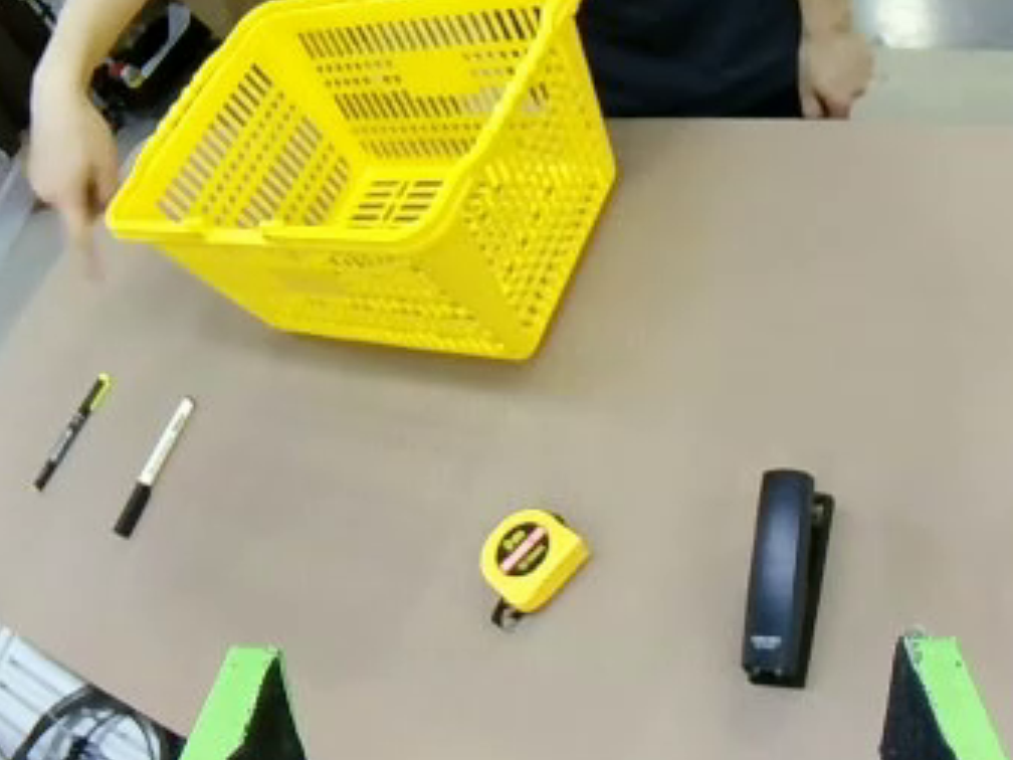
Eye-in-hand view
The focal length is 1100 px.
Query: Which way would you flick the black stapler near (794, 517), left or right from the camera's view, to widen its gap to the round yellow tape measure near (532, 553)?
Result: right
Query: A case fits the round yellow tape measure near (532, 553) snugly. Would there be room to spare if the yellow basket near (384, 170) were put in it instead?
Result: no
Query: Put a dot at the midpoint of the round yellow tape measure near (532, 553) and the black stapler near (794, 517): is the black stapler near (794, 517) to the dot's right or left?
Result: right
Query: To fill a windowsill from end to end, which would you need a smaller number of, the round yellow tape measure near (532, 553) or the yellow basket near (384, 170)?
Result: the yellow basket
